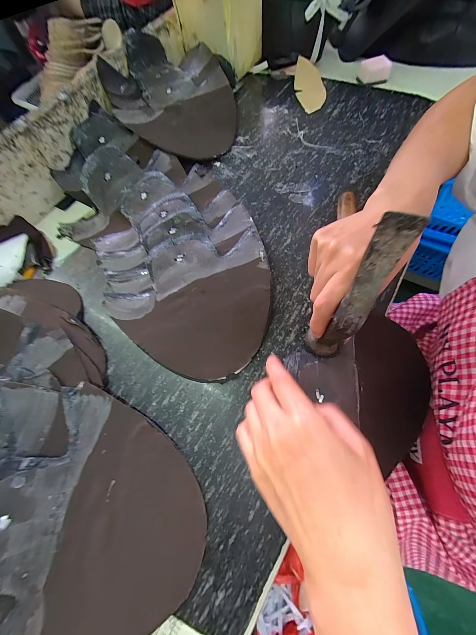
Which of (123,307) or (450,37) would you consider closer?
(123,307)

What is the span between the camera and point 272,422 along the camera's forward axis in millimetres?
157

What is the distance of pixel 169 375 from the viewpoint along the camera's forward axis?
0.816ft

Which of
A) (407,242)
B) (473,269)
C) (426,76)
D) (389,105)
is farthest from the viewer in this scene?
(426,76)

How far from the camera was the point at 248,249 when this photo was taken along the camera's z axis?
28.3 cm

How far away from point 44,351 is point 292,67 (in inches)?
25.49

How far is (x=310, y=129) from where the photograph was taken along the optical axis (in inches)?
14.65

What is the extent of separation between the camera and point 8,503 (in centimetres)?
17.7

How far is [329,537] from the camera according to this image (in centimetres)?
12.0

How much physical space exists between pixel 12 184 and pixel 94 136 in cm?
14.3

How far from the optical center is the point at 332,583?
11.5 cm

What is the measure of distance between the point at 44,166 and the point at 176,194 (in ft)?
0.723

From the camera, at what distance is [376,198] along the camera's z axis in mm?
205

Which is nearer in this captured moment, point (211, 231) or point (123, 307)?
point (123, 307)

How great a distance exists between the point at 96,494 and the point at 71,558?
0.138 feet

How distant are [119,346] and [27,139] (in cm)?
33.0

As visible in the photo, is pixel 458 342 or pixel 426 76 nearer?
pixel 458 342

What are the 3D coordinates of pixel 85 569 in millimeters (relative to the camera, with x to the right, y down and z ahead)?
(-119, 195, 179)

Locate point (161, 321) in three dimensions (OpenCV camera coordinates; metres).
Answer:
(-0.086, 0.004, 0.261)

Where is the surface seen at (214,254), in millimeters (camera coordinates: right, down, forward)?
(-29, -78, 283)

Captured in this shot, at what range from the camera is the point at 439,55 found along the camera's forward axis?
16.07 inches

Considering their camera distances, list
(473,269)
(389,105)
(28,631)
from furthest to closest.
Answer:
1. (389,105)
2. (473,269)
3. (28,631)

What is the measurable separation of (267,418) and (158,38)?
623 mm
